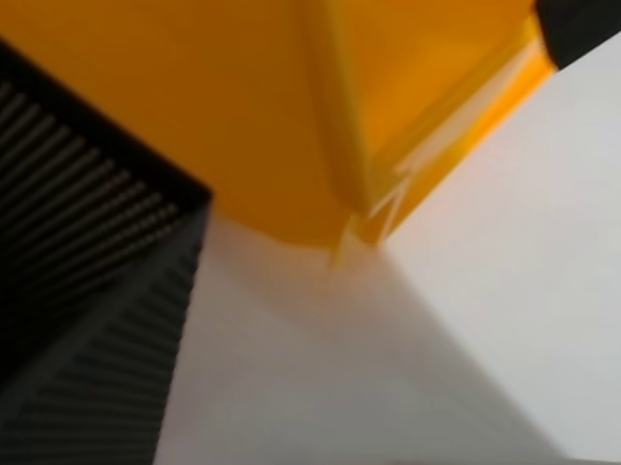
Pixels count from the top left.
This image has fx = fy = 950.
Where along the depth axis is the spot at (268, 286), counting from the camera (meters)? Approximately 0.266 meters.
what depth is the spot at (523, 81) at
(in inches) Approximately 11.1 inches.
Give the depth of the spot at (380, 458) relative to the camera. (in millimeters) Approximately 241 millimeters.
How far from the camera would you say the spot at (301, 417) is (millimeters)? Approximately 244 millimeters.
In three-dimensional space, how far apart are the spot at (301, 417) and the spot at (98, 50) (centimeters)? Approximately 11.2 centimeters.
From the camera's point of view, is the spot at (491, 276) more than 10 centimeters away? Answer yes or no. Yes.
